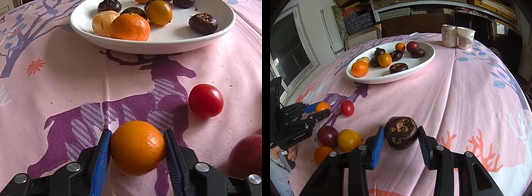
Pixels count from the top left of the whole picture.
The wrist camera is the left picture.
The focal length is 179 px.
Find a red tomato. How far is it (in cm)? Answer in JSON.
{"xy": [205, 100], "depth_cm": 13.8}
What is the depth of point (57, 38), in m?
0.267
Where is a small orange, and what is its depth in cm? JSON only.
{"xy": [138, 147], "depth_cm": 9.8}
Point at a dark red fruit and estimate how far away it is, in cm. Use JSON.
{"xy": [254, 154], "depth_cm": 8.7}
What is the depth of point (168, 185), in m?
0.115
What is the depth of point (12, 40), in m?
0.302
